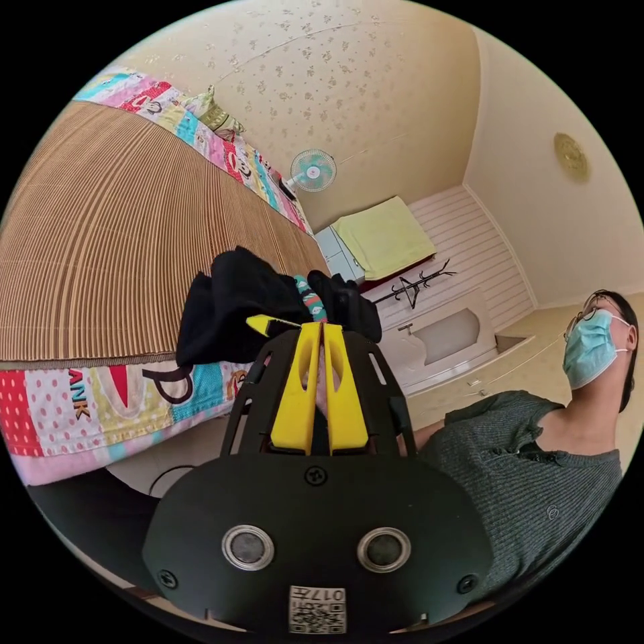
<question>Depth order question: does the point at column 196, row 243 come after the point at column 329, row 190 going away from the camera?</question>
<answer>no</answer>
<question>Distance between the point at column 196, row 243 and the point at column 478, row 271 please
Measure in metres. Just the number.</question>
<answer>3.12</answer>
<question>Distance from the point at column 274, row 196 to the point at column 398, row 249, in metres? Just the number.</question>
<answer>1.84</answer>
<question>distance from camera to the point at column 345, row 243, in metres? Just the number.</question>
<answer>2.50</answer>
